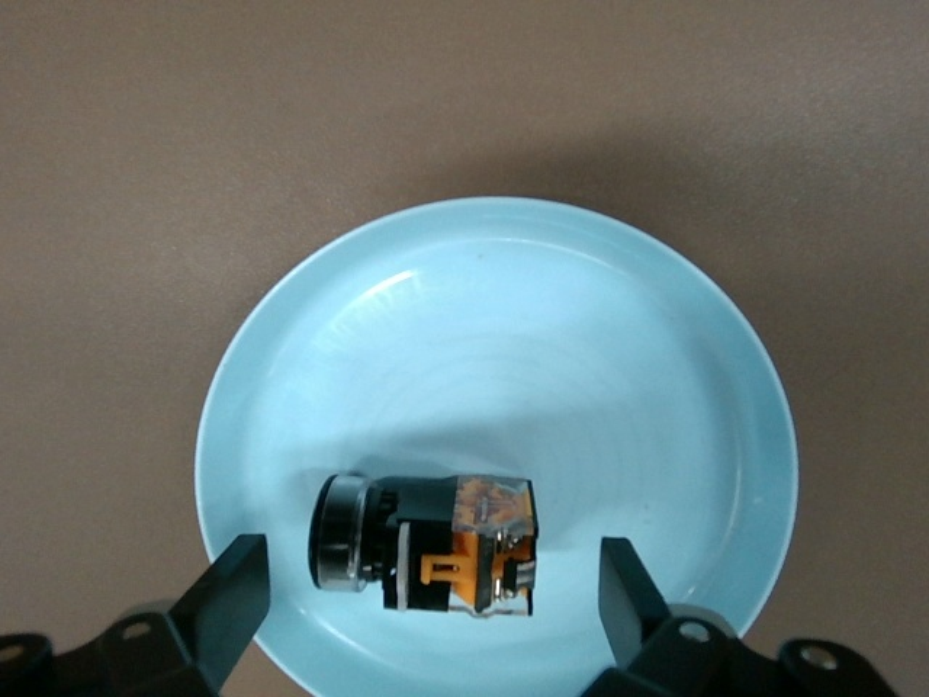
Right now, the light blue plate at column 520, row 337 is 73mm from the gripper tips.
